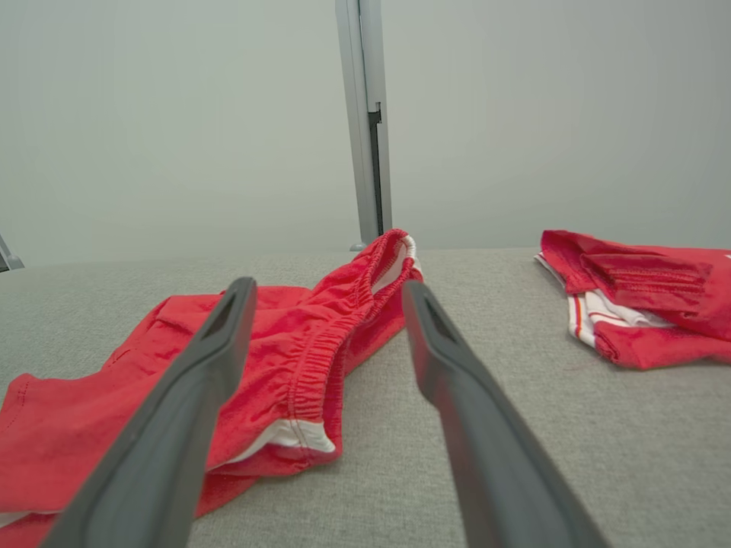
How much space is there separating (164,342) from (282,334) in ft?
0.33

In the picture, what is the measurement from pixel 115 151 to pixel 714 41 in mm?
1053

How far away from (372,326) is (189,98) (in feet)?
2.08

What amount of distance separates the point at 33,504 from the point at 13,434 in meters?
0.05

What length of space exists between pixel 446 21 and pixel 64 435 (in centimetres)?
66.9

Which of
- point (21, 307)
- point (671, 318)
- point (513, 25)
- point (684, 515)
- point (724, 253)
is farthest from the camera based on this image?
point (513, 25)

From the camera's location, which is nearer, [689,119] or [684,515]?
[684,515]

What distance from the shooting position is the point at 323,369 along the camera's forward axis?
19.1cm

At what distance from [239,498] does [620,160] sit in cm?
72.0

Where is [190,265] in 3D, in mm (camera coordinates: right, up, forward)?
(-228, 12, 470)

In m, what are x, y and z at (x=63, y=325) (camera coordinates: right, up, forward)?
(-0.306, -0.052, 0.349)

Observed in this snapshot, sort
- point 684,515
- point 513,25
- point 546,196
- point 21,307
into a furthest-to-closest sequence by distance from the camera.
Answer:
point 546,196
point 513,25
point 21,307
point 684,515

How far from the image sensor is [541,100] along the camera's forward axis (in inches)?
23.72

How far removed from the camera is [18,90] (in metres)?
0.70

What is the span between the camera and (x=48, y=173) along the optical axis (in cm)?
79.4

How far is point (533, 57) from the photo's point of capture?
1.886ft

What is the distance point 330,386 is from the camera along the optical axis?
0.688 feet

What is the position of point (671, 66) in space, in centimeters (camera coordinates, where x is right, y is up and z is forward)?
(44.9, 30.4, 55.8)

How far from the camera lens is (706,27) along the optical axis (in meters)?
0.53

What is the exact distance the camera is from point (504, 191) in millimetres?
681

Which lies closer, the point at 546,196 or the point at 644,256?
the point at 644,256

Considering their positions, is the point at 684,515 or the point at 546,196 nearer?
the point at 684,515

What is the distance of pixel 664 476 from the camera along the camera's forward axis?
19.1 centimetres
